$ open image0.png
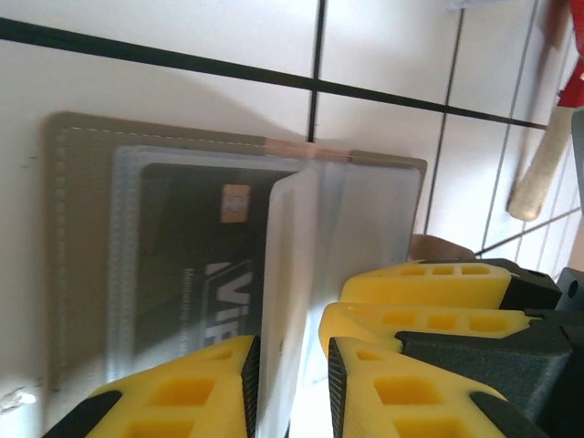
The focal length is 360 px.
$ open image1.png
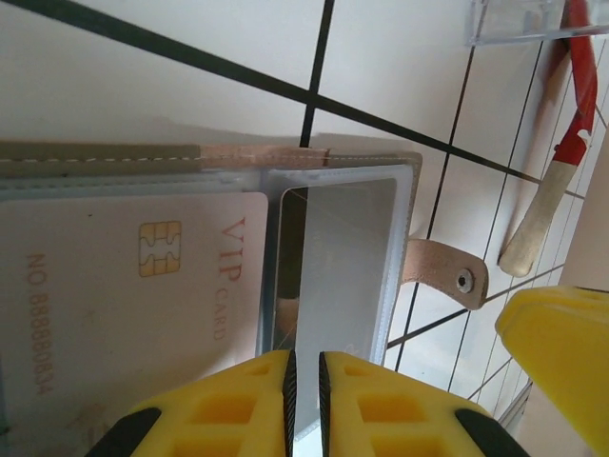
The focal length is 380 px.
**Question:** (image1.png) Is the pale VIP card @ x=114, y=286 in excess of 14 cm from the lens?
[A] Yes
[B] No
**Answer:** [B] No

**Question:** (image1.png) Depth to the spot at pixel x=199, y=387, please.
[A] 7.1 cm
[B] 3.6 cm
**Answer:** [A] 7.1 cm

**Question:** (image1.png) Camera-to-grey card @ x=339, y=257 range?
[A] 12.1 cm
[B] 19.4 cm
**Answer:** [A] 12.1 cm

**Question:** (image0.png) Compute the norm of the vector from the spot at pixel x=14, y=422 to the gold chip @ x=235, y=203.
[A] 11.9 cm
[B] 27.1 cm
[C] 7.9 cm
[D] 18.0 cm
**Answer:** [C] 7.9 cm

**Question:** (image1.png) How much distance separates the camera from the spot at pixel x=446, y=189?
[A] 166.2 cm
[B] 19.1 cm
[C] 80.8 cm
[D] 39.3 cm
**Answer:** [B] 19.1 cm

